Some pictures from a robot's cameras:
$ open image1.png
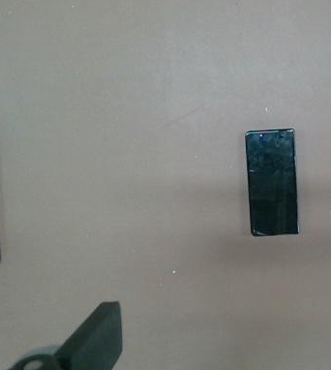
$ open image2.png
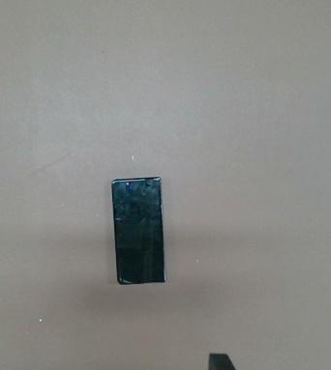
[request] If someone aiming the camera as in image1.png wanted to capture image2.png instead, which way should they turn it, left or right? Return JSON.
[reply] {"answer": "right"}
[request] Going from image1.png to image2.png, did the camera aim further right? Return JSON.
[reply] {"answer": "yes"}
